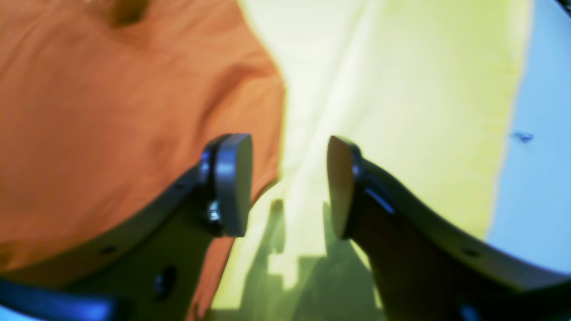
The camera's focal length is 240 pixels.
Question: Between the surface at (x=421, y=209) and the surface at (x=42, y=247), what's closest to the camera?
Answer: The surface at (x=421, y=209).

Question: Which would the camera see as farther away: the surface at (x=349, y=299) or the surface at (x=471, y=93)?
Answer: The surface at (x=471, y=93).

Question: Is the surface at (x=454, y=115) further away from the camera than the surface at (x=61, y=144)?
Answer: Yep.

